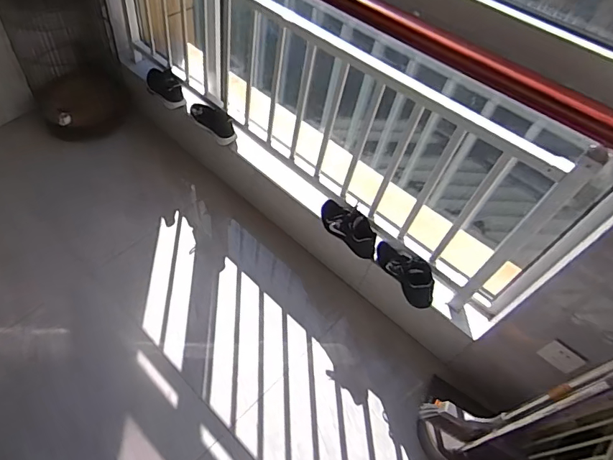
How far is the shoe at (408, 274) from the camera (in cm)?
149.0
